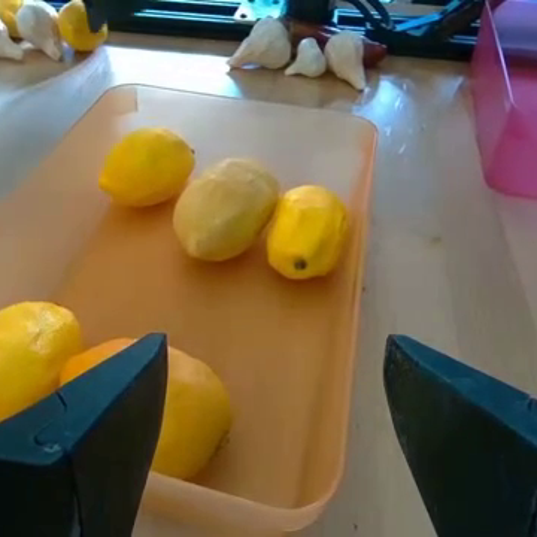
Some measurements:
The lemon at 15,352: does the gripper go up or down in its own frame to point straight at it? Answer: down
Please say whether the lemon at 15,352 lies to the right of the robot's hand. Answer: no
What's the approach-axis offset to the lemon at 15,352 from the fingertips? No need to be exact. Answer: approx. 0.08 meters
